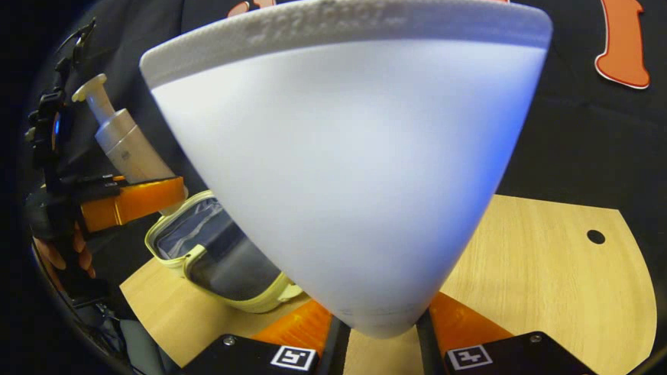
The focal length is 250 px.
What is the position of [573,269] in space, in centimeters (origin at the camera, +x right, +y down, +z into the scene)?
(44.4, 19.1, 26.7)

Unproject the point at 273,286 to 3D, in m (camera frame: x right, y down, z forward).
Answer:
(-0.110, 0.192, 0.386)

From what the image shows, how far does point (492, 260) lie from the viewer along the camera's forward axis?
0.371 meters

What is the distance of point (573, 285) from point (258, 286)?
0.612 metres

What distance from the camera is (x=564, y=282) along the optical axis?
0.258m

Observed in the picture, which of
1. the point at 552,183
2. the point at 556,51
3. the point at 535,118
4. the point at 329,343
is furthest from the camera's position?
the point at 552,183

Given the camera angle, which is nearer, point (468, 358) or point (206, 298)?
point (468, 358)

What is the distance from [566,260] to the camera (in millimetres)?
295

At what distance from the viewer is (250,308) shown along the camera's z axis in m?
0.380

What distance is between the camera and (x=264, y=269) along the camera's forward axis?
482mm

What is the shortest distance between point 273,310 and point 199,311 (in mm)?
228

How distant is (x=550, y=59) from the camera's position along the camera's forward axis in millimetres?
258

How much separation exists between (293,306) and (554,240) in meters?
0.558

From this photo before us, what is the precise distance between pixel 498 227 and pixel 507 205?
103 mm

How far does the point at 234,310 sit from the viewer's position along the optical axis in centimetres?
44.3

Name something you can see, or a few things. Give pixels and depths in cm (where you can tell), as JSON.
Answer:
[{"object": "suitcase", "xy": [224, 255], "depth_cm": 52.1}, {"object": "white soft squeeze tube", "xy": [354, 167]}]

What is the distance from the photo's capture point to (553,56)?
249mm

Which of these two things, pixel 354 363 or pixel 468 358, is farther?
pixel 354 363
